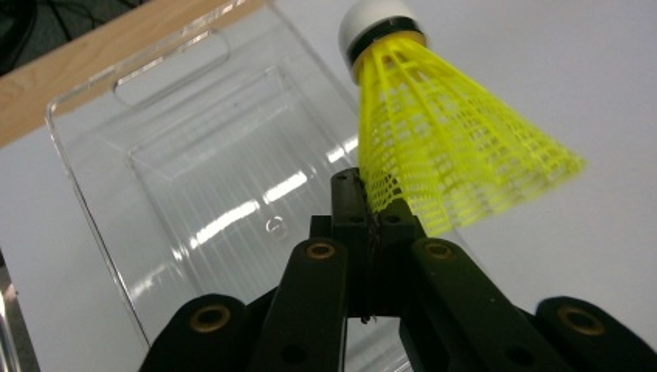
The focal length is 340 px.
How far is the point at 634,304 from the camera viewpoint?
0.737ft

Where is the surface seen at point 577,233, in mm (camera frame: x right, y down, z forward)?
(178, 34, 239)

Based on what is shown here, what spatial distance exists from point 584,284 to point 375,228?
0.225 meters

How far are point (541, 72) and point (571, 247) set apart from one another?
0.143 metres

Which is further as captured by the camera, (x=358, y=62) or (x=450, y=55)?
(x=450, y=55)

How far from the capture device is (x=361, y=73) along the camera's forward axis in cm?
10.7

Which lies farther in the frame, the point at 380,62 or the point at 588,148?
the point at 588,148

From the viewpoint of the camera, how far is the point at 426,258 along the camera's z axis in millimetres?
73

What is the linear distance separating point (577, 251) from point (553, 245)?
0.016 meters

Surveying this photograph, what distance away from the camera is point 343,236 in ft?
0.269

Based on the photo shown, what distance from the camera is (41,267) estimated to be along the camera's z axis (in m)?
0.252

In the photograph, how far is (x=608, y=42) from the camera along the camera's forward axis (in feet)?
0.916

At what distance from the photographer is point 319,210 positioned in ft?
0.830

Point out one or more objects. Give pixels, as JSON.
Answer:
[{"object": "clear plastic tray", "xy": [192, 179]}, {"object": "yellow mesh shuttlecock", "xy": [442, 140]}]

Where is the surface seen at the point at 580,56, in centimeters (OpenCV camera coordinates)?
(20.9, -10.8, 27.7)

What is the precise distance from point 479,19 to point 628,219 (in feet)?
0.642

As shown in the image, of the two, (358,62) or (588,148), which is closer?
(358,62)

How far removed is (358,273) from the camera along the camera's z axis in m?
0.083
